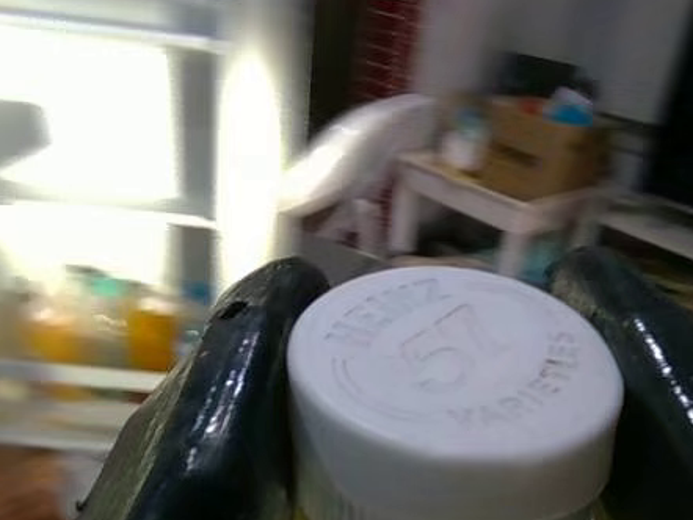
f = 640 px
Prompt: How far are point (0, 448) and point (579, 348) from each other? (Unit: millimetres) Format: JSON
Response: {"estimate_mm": 1100}

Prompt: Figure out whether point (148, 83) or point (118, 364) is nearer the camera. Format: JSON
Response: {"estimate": "point (148, 83)"}

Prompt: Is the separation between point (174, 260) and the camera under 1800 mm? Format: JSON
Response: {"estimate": true}

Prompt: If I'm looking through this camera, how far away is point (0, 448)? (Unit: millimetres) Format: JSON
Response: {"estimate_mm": 990}

